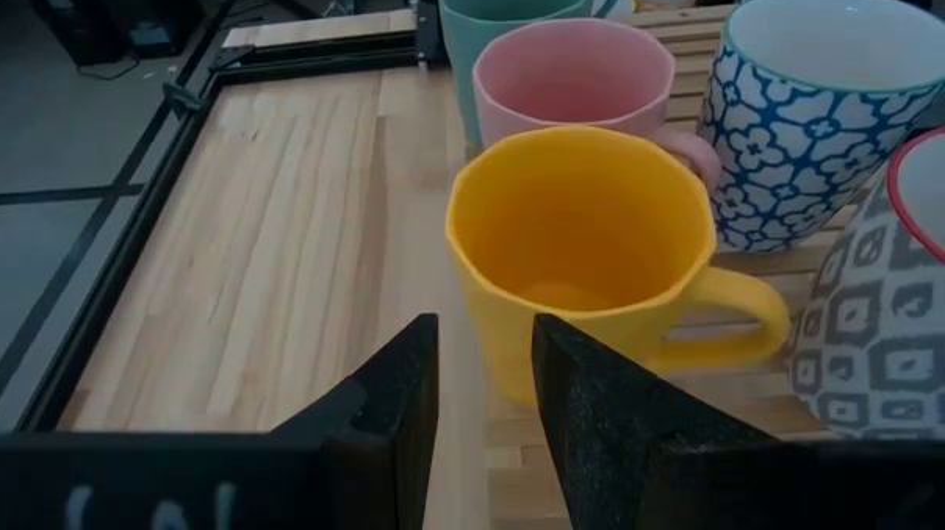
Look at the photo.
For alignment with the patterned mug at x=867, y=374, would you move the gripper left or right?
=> Right
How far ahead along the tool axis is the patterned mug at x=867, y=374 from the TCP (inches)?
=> ~2.1 in
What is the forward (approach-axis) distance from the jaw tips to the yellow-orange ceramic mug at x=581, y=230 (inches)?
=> ~4.6 in
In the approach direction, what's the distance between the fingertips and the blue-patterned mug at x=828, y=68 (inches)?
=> ~5.7 in
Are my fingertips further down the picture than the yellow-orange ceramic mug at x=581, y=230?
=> Yes
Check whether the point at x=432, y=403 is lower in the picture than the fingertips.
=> Yes
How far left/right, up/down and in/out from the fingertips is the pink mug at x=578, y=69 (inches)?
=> Right 2.2 in; up 2.2 in; forward 7.0 in
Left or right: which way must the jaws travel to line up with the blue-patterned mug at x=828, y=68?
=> Right
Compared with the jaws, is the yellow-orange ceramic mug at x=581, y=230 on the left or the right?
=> Right
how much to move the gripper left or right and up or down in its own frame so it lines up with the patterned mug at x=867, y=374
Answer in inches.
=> Right 5.3 in; down 1.7 in
